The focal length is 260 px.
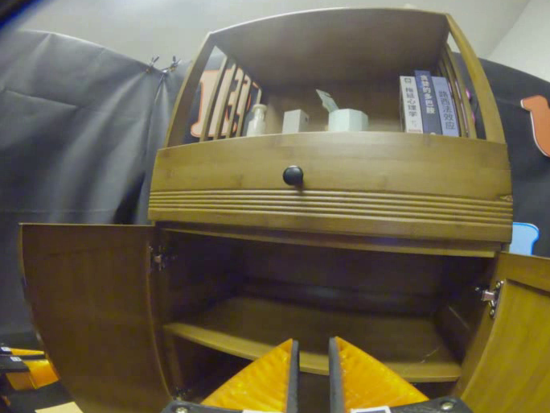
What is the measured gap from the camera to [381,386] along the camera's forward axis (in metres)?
0.076

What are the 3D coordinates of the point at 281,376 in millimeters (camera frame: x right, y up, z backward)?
(0, -86, -94)

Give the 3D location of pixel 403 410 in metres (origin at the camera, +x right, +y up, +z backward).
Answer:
(0.040, -0.075, -0.052)

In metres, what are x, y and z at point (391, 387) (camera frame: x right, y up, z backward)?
(0.046, -0.084, -0.073)

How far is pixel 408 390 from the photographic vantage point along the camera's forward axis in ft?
0.225

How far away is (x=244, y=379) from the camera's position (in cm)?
9.2

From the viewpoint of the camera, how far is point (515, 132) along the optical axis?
22.49 inches

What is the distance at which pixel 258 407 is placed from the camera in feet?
0.225

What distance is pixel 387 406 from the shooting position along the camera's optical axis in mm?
61

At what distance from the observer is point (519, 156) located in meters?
0.554

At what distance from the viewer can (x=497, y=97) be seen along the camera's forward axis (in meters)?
0.622

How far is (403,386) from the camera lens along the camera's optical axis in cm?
7.2
